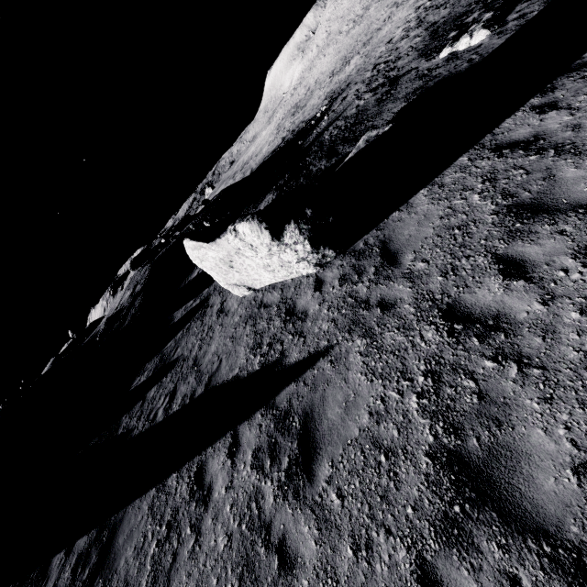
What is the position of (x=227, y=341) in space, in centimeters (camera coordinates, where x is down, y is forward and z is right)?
(148, 902, -202)

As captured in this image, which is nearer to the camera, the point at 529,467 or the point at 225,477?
the point at 529,467

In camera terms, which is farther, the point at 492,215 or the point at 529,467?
the point at 492,215

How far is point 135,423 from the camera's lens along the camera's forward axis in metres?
9.69

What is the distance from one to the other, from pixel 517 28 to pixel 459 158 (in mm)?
6229

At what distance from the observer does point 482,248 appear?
483 centimetres

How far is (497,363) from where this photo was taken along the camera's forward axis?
12.0ft

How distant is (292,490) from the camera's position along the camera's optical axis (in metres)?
4.48

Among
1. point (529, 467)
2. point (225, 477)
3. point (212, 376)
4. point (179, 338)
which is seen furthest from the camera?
point (179, 338)

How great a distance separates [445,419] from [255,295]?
7.04 metres

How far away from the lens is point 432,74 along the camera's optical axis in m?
11.7

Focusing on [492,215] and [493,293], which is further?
[492,215]

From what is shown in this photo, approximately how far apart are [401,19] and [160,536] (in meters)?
38.5

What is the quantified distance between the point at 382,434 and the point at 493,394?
4.91 feet

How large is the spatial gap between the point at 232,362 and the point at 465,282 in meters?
5.93

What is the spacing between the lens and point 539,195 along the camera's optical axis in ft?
15.4

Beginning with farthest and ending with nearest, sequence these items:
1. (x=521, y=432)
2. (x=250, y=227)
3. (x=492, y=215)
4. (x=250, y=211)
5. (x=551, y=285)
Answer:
(x=250, y=211) → (x=250, y=227) → (x=492, y=215) → (x=551, y=285) → (x=521, y=432)

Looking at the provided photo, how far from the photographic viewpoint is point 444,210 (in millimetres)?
6027

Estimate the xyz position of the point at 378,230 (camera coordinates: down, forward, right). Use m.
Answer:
(-1.55, 7.23, 2.09)

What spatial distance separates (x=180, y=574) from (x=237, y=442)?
2.12 metres

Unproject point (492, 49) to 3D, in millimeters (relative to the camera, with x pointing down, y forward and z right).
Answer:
(-7675, 9250, 6287)

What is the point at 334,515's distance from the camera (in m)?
3.85

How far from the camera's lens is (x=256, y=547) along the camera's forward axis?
431cm
